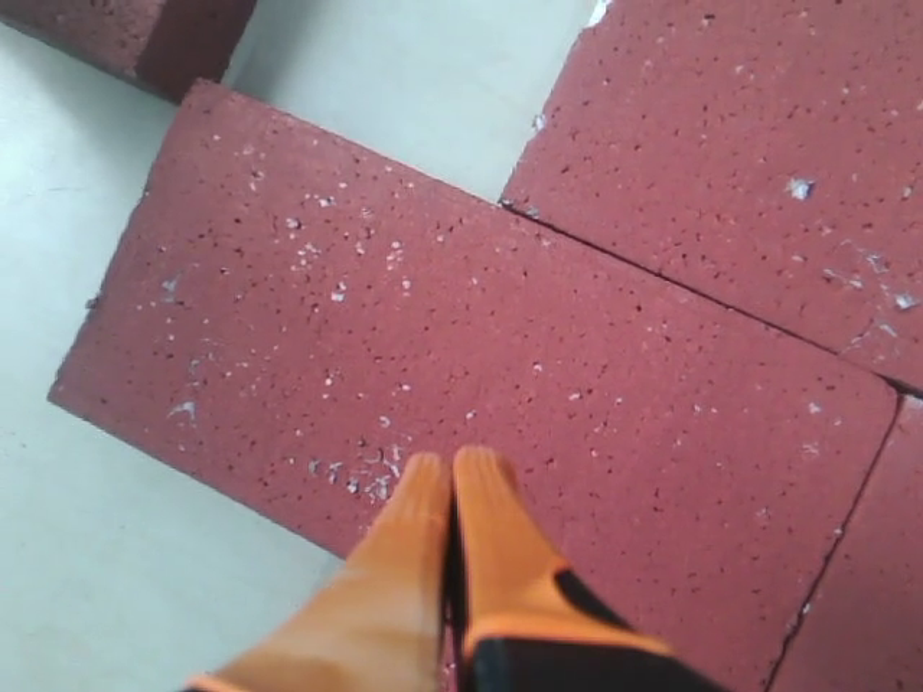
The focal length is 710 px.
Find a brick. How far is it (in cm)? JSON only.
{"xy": [315, 313], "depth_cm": 22.6}
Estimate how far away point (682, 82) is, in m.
0.214
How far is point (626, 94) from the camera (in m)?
0.216
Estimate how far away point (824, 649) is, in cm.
20.0
